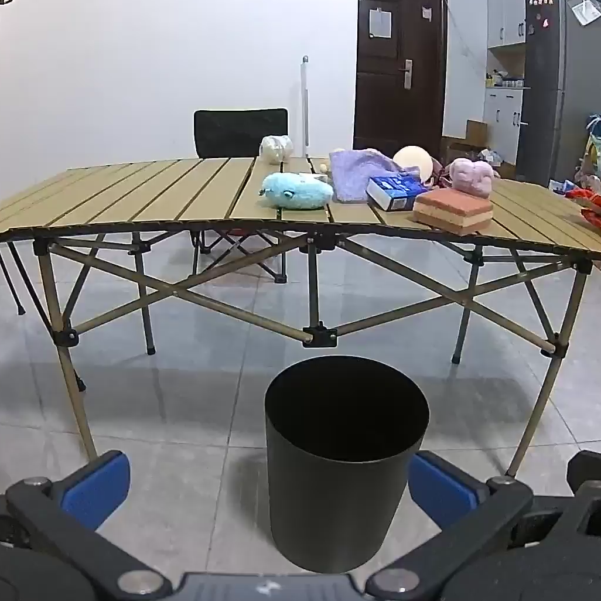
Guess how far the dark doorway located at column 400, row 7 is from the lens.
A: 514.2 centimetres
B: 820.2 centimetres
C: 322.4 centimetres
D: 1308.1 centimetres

C

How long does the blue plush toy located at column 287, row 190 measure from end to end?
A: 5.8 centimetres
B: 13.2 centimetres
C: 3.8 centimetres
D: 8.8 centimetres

D

